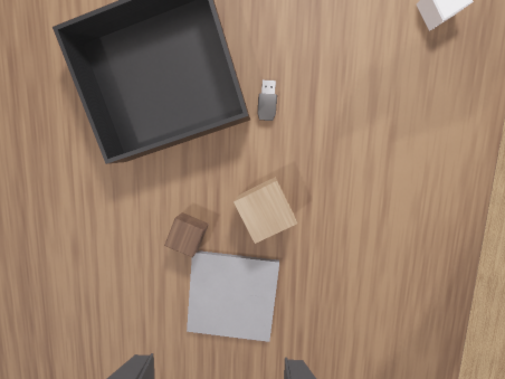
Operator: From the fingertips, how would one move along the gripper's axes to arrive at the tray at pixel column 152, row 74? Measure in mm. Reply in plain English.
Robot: 86mm to the left, 135mm up and 236mm forward to get there.
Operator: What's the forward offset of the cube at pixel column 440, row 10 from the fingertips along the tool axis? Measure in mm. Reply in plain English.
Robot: Approximately 206mm.
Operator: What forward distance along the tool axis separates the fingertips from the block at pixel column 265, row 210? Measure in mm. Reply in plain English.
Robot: About 191mm, forward only.
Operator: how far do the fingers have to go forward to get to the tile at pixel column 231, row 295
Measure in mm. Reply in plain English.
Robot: Something like 225mm.
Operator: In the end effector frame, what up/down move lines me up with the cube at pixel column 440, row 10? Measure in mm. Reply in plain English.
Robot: 176mm up in the wrist view.
